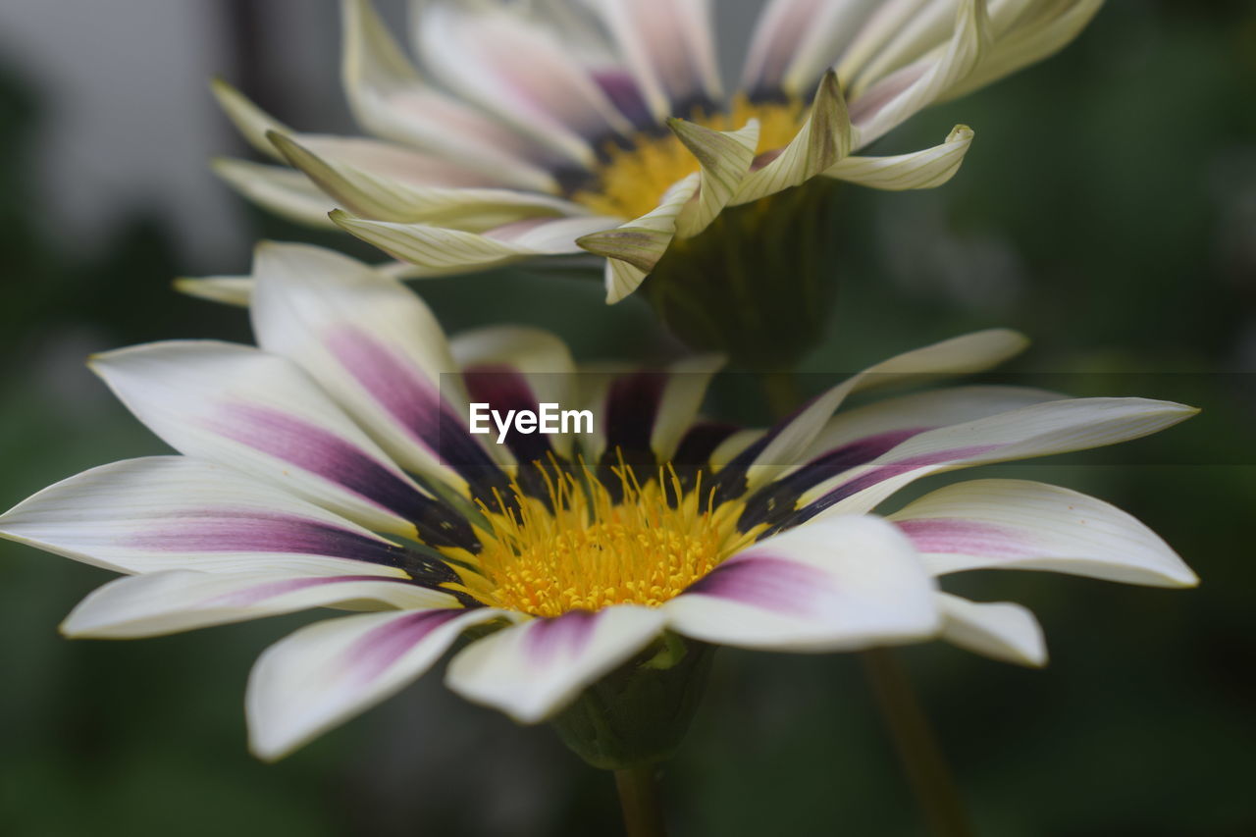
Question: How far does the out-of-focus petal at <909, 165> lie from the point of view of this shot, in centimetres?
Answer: About 11.5 centimetres.

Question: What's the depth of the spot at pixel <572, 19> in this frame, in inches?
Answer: That's 6.8 inches.

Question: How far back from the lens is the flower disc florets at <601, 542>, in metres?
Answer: Around 0.131 metres.

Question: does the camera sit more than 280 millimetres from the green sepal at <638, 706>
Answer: no

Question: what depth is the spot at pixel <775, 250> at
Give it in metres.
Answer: Around 0.138 metres.

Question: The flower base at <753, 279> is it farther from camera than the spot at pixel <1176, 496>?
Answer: no

